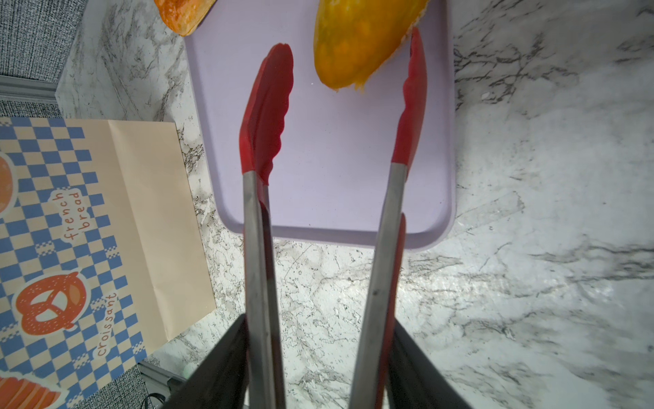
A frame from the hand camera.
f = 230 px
Measured along the approach axis, the fingertips are short of the glossy yellow roll by 9.1 cm.
Measured along the approach axis, the fingertips are short of the orange-brown loaf @ (x=178, y=14) by 22.3 cm.
Measured along the approach axis, the fingertips are short of the lilac tray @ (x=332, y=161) by 14.0 cm.
The in-plane displacement between the gripper axis and the orange-brown loaf @ (x=178, y=14) amounts to 14.6 cm to the left and 14.0 cm up.
Looking through the wrist camera, the vertical separation between the gripper's forward line and the glossy yellow roll is 11.0 cm up.
For a straight-on approach to the lilac tray, shift the end effector 1.1 cm to the right and 2.3 cm up.
